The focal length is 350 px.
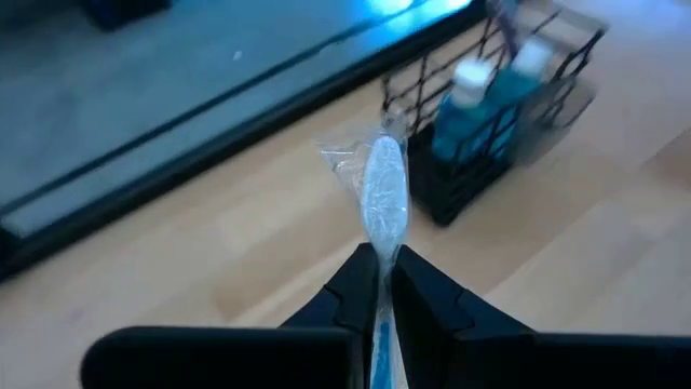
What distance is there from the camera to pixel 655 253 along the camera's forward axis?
25.3cm

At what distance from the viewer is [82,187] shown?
4.848 ft

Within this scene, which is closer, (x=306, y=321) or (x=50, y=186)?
(x=306, y=321)

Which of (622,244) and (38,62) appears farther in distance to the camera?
(38,62)

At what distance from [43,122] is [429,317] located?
232.0 centimetres

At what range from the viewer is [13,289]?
0.932ft

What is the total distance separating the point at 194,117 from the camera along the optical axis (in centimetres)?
166.5

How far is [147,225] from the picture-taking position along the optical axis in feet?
1.012

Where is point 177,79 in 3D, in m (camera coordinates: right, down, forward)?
(-0.913, -0.632, 1.850)

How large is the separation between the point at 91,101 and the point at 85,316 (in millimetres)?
2016

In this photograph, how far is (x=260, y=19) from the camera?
210.4 cm

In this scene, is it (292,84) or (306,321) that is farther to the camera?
(292,84)

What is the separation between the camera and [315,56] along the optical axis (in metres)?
1.845

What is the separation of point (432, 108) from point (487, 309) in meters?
0.318

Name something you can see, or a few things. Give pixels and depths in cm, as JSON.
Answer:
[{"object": "blue toothbrush", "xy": [383, 195], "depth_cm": 10.2}]

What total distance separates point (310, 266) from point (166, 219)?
0.141m

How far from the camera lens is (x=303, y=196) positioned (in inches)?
12.23

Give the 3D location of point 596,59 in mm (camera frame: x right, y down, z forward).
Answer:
(270, -150, 377)
